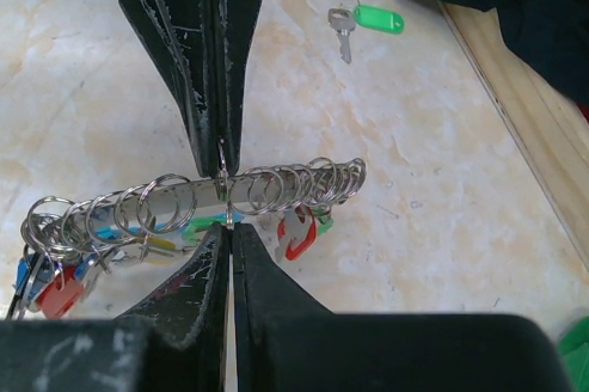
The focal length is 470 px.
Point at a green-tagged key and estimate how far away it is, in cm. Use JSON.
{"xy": [370, 17], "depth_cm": 40.8}
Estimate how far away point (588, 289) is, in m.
0.367
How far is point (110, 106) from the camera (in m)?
0.323
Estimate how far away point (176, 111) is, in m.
0.334
